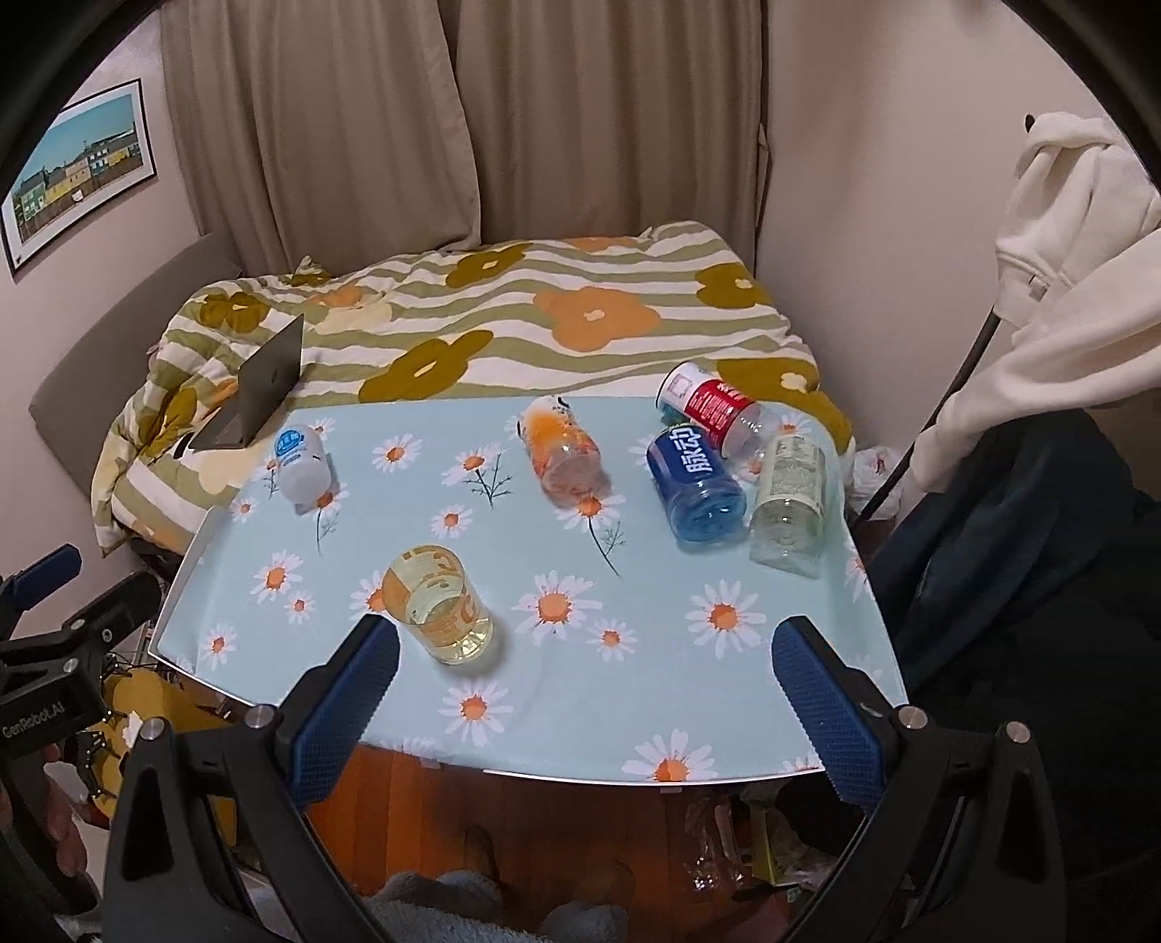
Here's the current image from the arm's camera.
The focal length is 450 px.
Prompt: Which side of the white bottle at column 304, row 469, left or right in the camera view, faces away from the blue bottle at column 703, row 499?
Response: Left.

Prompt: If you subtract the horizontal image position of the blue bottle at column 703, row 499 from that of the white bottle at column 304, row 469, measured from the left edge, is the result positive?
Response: No.

